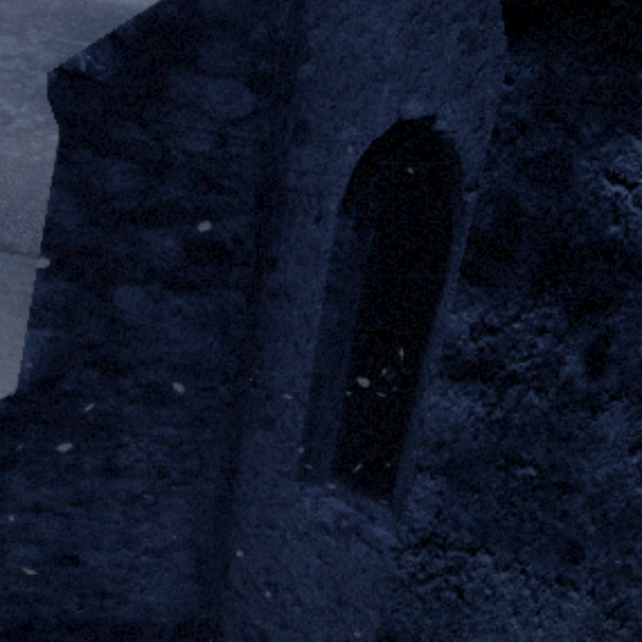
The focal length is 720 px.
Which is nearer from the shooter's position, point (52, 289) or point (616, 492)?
point (616, 492)

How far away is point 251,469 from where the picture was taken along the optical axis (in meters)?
4.53

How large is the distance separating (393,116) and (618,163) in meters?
2.31

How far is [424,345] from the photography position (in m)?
3.42

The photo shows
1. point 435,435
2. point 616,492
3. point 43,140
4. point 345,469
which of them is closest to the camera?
point 616,492

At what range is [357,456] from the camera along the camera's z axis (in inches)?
147

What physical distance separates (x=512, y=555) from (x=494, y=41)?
2.31 m

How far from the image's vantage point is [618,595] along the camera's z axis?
1.32 metres

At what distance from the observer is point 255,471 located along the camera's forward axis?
176 inches

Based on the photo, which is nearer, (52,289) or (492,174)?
(492,174)

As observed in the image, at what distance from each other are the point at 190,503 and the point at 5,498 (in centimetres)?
103

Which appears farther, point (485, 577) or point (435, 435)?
point (435, 435)

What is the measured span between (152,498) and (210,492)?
35 centimetres

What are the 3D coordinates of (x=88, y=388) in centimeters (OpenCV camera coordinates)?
(-132, 44, 453)

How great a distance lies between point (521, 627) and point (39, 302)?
3.68 metres

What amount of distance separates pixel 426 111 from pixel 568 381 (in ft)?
7.34

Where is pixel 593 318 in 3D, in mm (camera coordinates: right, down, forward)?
(563, -4, 1428)

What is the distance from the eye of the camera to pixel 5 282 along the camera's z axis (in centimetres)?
1441

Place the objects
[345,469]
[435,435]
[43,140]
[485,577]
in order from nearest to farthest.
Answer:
[485,577], [435,435], [345,469], [43,140]

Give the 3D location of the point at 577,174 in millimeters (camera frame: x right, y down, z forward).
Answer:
(539, -298, 1490)

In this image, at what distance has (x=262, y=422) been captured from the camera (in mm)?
4466

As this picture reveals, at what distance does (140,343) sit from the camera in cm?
454

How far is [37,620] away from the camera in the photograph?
4567mm
